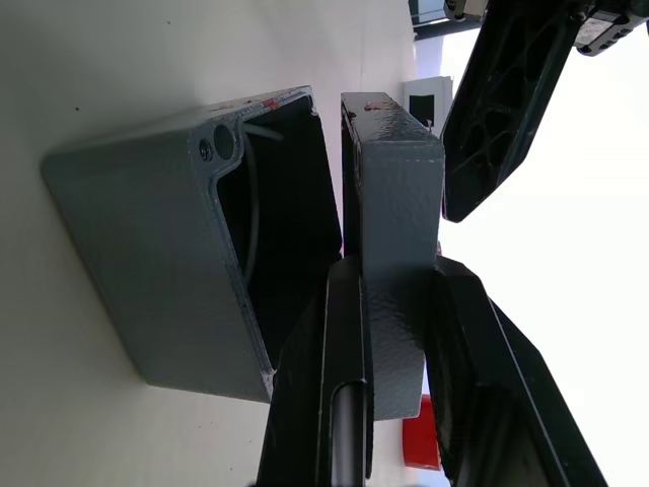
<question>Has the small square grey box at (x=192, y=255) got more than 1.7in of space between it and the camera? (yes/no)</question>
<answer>yes</answer>
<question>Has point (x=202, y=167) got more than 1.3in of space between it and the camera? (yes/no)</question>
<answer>yes</answer>
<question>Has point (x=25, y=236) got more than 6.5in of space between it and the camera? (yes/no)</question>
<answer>no</answer>
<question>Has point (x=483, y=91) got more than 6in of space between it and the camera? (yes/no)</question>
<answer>no</answer>
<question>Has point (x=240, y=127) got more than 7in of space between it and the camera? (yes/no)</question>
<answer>no</answer>
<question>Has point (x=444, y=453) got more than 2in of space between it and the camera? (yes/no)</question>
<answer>yes</answer>
